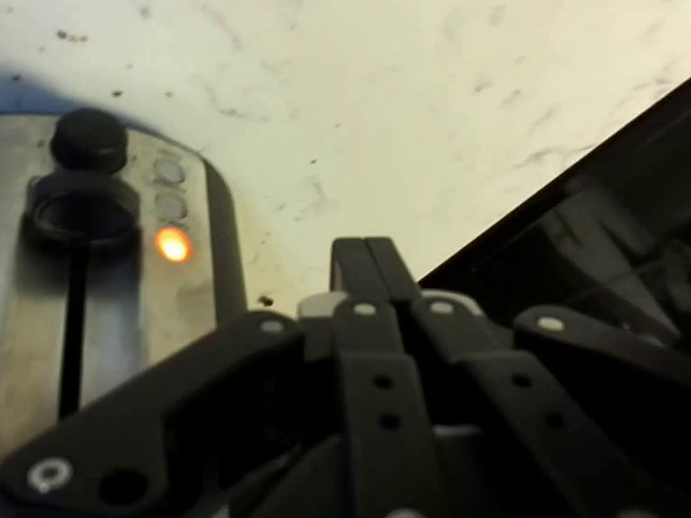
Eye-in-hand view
Input: Checking: how far is the orange light near (174, 244) from my camera right now? Use a full sentence.
Output: The orange light near (174, 244) is at a depth of 25.5 cm.
Input: How far back from the lens is the round knob near (90, 140)? Use a full sentence.
Output: The camera is separated from the round knob near (90, 140) by 25.9 cm.
Input: What's the minimum gripper opening that fits around the round knob near (90, 140)? Use a full sentence.
Output: To fit around the round knob near (90, 140), the fingers should spread 2.8 cm.
Input: Based on this photo, what's the distance between the round knob near (90, 140) and the orange light near (174, 244)? Use a full sentence.
Output: The segment joining the round knob near (90, 140) and the orange light near (174, 244) has a length of 5.2 cm.
